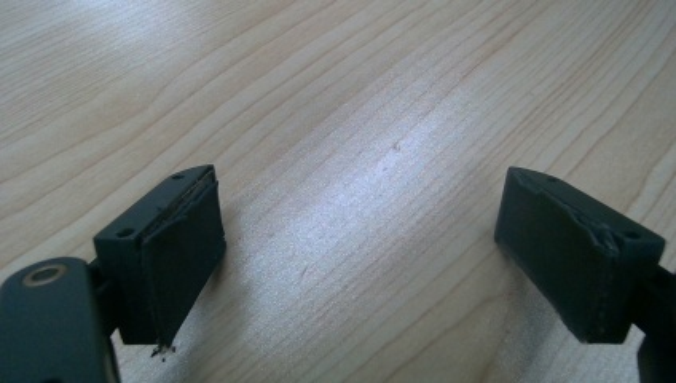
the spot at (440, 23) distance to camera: 5.6 in
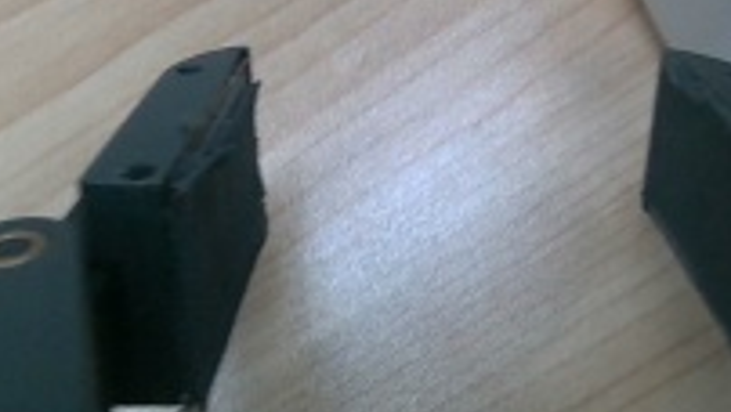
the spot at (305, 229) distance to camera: 4.7 in
